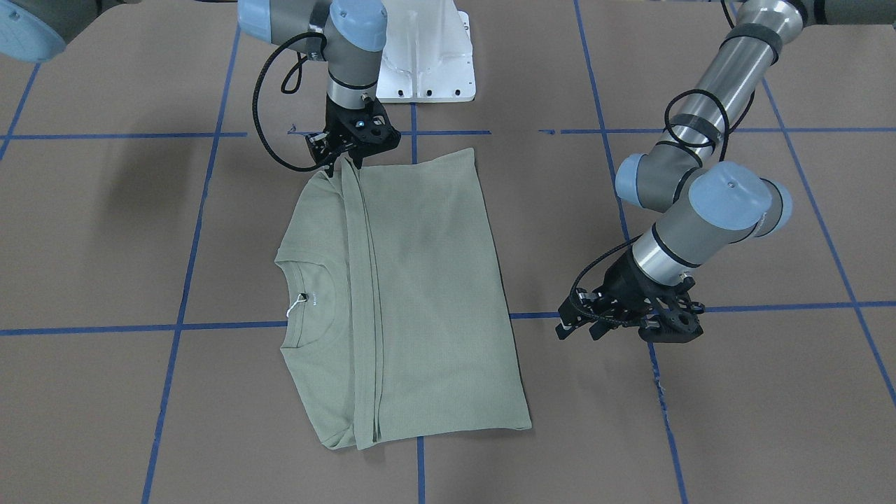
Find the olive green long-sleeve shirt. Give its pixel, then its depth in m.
(397, 318), 0.825 m
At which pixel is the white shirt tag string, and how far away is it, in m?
(298, 299), 0.834 m
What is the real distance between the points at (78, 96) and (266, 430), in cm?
81.5
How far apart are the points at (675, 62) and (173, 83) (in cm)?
111.4
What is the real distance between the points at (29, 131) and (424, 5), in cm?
81.9
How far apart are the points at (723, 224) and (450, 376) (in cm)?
45.8
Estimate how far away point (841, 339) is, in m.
0.849
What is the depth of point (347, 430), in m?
0.738
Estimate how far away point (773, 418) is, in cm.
79.1
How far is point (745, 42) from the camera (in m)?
0.708
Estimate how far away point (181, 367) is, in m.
0.782
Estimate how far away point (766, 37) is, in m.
0.701
